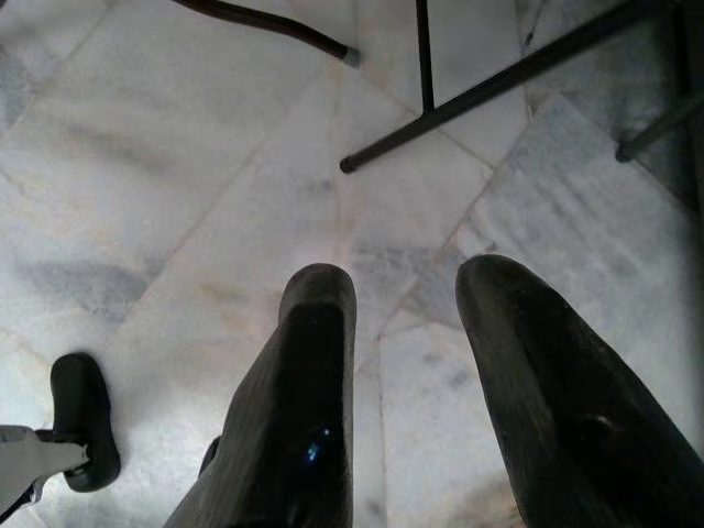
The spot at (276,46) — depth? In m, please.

0.684 m

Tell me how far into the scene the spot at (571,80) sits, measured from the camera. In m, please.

0.688 m

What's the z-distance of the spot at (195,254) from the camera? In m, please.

0.662 m

